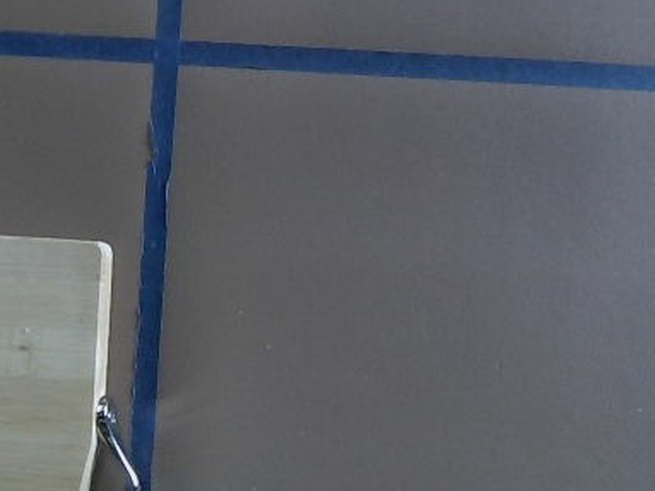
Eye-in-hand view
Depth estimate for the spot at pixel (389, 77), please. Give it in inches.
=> ~13.0 in
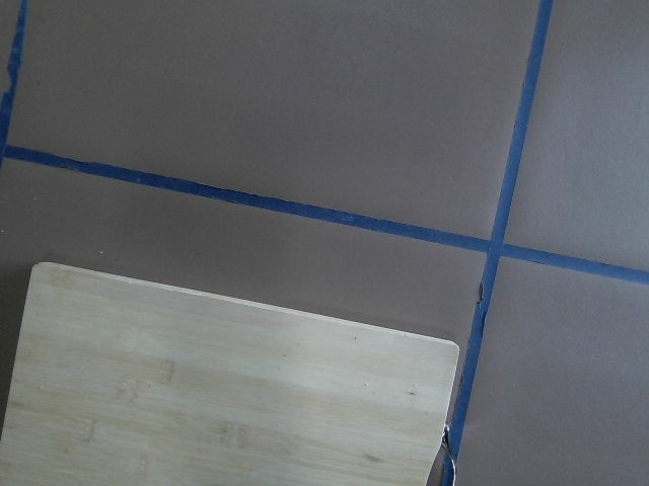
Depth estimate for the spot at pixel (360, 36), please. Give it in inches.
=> ~14.8 in
